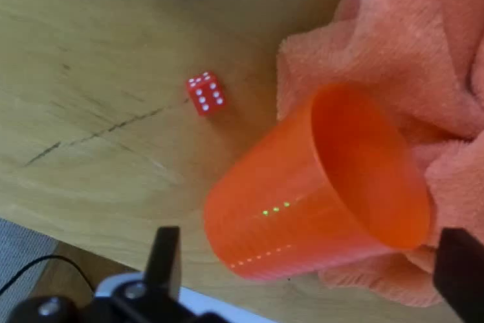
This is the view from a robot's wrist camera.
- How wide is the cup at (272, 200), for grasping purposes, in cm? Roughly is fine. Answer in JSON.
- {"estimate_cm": 7}
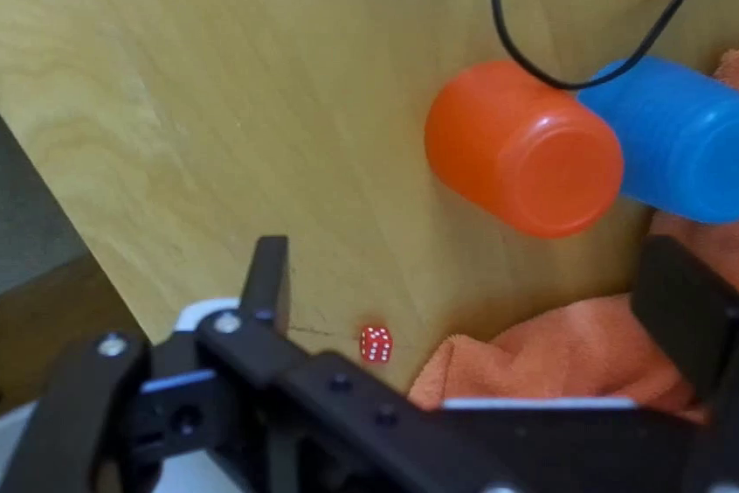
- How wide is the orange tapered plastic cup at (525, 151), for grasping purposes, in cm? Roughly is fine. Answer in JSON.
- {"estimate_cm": 6}
